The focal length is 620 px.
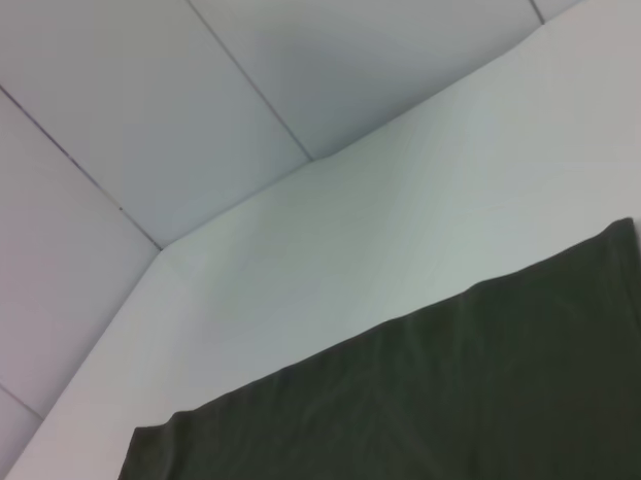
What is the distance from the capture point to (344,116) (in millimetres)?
923

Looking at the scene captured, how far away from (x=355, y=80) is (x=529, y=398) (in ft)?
2.007

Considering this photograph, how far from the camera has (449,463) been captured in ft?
1.218

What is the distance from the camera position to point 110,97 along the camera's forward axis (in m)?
0.985

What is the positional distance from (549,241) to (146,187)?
782 millimetres

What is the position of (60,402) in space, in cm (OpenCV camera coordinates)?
(-38.2, 23.8, 92.8)

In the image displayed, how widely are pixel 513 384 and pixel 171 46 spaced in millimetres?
724

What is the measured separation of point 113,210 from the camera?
1123 mm

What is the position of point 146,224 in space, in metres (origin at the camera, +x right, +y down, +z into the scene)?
(-0.315, -0.029, 1.138)

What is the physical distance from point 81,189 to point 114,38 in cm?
28.6

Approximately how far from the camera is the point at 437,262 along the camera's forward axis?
548 mm

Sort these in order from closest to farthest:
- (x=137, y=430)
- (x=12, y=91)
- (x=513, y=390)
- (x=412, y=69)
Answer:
1. (x=513, y=390)
2. (x=137, y=430)
3. (x=412, y=69)
4. (x=12, y=91)

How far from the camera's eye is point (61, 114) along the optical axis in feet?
3.363

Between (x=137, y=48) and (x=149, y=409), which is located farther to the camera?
(x=137, y=48)

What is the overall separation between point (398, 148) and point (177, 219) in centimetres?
47.9

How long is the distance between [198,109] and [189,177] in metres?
0.134

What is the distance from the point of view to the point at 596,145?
1.725ft

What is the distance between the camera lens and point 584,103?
590mm

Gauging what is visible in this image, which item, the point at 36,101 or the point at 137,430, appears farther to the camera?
the point at 36,101

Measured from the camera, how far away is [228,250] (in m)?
0.947

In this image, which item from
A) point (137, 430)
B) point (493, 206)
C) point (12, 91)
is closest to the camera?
point (493, 206)

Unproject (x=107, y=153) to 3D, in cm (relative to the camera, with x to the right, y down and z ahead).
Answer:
(-35.6, -14.4, 105.5)

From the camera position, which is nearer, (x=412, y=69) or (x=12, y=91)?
(x=412, y=69)
